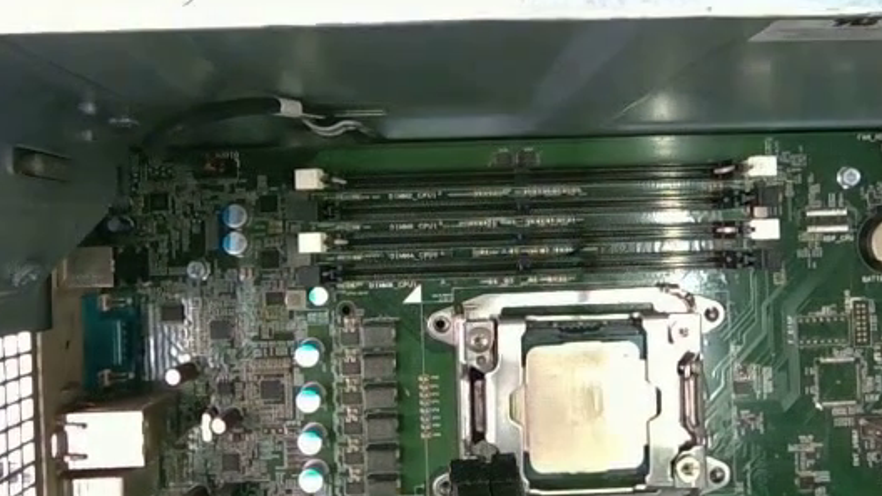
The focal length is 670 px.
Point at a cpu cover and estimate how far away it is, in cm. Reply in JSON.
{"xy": [491, 386], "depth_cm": 22.0}
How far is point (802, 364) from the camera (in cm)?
23.2
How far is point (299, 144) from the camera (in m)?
0.224
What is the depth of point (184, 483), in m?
0.222
